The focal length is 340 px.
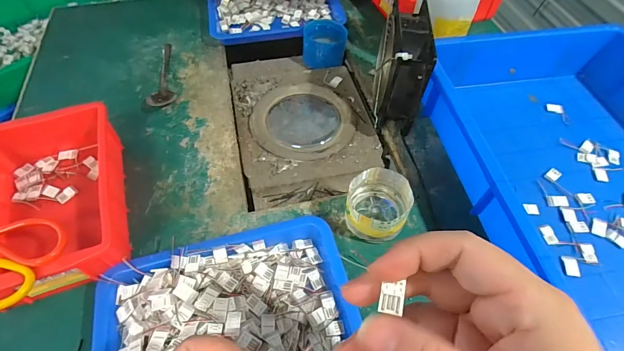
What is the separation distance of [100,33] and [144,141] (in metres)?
0.244

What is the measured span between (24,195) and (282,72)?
0.347 metres

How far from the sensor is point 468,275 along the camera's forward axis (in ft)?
0.504

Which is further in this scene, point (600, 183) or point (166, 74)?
point (166, 74)

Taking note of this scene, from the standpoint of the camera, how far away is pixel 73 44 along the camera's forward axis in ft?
1.704

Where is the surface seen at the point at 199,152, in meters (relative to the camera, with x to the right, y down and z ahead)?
(-0.137, -0.028, 0.419)

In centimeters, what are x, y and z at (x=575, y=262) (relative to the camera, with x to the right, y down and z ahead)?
(25.8, 8.5, 33.6)

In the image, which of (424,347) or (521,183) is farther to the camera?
(521,183)

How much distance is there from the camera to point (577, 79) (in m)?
0.488

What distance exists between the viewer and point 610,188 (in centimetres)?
38.2

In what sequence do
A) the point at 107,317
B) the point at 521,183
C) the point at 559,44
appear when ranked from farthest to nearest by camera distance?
the point at 559,44 → the point at 521,183 → the point at 107,317

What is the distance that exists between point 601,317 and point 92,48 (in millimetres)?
707

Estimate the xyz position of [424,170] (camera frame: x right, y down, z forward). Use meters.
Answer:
(0.133, -0.006, 0.407)

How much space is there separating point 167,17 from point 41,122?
291 mm

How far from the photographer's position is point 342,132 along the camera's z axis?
442 mm

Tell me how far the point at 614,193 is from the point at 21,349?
603 millimetres

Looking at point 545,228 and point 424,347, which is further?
point 545,228

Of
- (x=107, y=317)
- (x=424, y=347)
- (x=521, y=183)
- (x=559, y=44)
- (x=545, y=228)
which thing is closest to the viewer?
(x=424, y=347)

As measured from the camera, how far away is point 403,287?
0.562 ft

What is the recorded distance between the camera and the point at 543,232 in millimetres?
355

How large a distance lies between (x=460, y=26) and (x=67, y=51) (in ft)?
1.810

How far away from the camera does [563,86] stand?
46.8 centimetres

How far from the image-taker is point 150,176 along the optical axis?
0.400 metres
